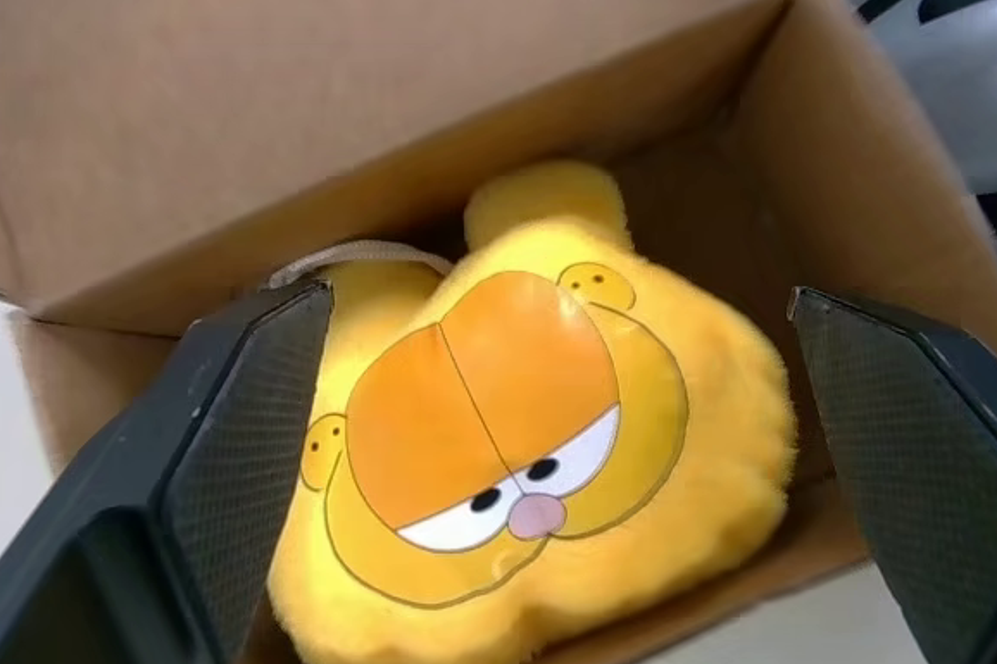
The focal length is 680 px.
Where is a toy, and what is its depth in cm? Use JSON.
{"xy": [551, 440], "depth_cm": 13.0}
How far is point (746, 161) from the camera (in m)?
0.20
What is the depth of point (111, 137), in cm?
15.3
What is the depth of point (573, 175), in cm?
17.0
